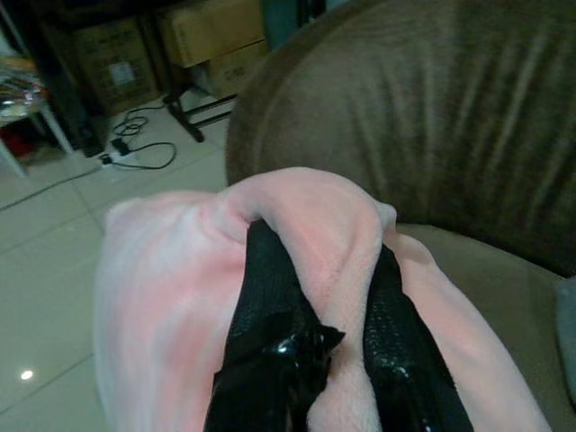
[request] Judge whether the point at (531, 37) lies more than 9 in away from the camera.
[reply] Yes
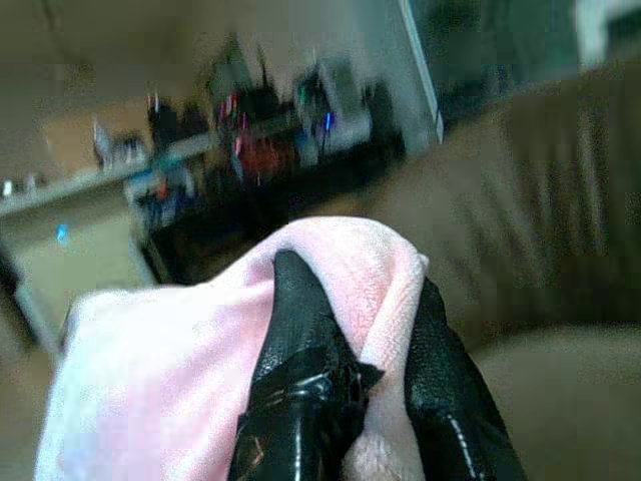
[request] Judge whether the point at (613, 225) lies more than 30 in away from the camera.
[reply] No
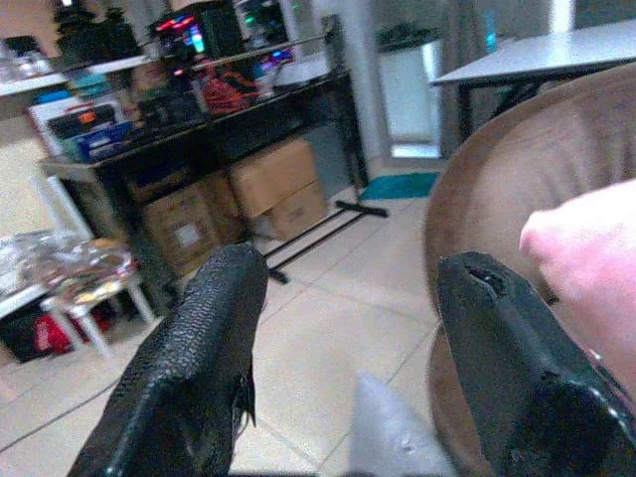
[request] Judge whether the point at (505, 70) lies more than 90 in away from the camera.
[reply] No
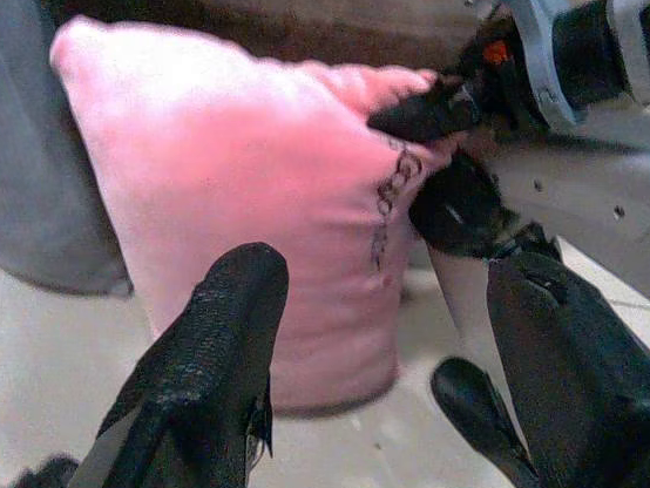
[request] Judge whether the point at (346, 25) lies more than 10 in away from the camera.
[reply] Yes
